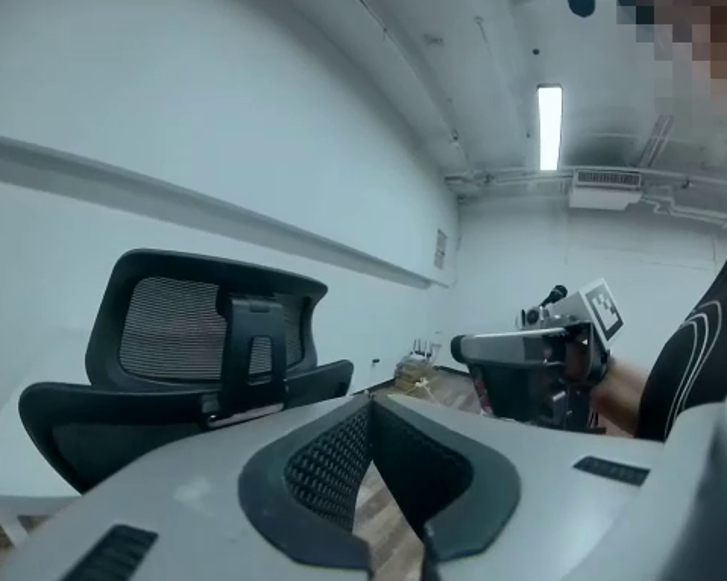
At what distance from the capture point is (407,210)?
2.320 metres

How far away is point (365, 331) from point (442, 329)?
202.9 cm

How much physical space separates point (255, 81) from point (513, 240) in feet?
12.133

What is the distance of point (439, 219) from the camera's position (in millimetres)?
3005

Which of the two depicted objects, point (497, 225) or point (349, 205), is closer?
point (349, 205)

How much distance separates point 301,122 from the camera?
121.6 cm

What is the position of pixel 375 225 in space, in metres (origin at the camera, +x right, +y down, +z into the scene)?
(0.105, -0.564, 1.925)

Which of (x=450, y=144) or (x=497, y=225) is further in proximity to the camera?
(x=497, y=225)

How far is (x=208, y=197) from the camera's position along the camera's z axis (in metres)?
0.924

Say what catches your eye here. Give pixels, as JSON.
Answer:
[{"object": "chair", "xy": [204, 352]}]

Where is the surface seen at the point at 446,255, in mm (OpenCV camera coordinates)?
(1271, -529, 3345)

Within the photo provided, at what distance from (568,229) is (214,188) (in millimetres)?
4116

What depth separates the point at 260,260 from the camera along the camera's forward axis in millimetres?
1256

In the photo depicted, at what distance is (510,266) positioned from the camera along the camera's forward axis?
10.357 feet

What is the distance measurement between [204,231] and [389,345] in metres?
2.095

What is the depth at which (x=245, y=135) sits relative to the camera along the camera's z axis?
38.63 inches

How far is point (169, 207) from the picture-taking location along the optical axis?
844mm

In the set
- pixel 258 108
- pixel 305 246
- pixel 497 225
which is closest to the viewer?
pixel 258 108
